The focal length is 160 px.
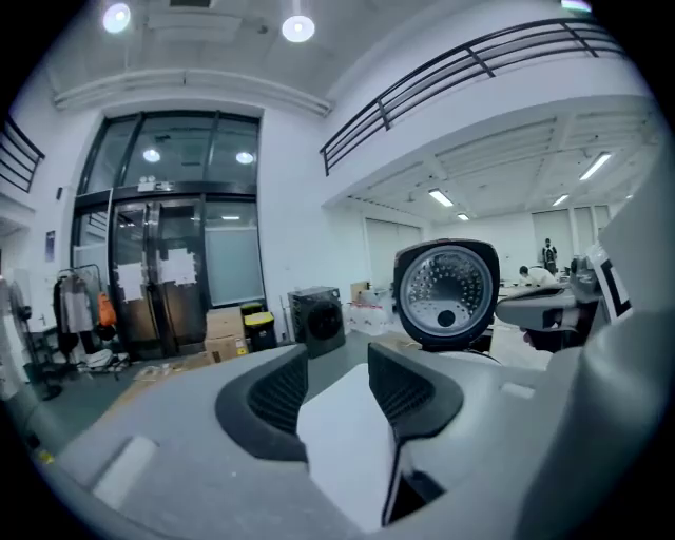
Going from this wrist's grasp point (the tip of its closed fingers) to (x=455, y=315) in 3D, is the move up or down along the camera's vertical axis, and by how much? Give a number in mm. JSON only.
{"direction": "down", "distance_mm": 66}

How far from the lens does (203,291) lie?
2.02 meters

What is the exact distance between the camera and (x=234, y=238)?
2367 mm

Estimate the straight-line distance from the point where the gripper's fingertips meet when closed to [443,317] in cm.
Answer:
36.1

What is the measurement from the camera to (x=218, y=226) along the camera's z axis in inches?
87.34

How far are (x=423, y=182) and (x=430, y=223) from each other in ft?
13.43

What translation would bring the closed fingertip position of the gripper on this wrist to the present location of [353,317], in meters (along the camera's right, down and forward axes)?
(0.327, 0.831, 2.613)

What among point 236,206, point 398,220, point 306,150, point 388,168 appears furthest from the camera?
point 398,220

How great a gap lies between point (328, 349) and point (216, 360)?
54.76 inches

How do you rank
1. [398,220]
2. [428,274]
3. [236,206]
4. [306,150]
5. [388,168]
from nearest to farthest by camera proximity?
[428,274], [388,168], [236,206], [306,150], [398,220]

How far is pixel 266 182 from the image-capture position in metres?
2.39

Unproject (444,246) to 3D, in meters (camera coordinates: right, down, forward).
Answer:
(0.247, -0.049, 0.315)

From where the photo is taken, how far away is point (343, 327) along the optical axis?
7.097 ft

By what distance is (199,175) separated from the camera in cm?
196.1

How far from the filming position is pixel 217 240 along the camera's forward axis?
87.04 inches

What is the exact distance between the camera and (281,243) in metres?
2.53

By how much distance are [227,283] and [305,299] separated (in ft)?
4.75

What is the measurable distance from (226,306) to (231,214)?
153.1 cm

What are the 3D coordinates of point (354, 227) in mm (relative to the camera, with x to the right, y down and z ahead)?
(450, -919, 3486)

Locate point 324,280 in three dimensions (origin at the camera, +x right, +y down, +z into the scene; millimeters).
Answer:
(-199, 225, 2970)

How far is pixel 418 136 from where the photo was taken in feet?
4.34

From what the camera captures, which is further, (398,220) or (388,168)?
(398,220)

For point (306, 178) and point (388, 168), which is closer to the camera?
point (388, 168)

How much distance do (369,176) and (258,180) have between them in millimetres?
1836

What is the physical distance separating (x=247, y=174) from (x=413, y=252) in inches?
127.75

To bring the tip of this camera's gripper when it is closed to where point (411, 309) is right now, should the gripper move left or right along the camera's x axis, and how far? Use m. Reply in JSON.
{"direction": "right", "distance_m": 0.186}
